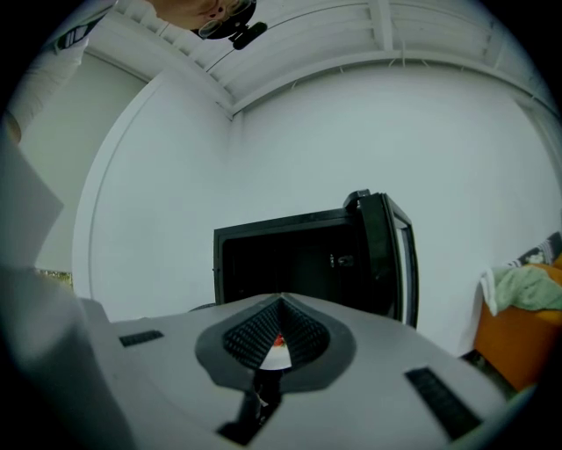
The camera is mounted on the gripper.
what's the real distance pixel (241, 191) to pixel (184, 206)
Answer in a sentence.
Pixel (241, 191) and pixel (184, 206) are 46.6 centimeters apart.
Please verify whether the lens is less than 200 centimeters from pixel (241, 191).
yep
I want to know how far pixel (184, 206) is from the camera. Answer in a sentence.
The range from the camera to pixel (184, 206) is 81.4 centimeters.
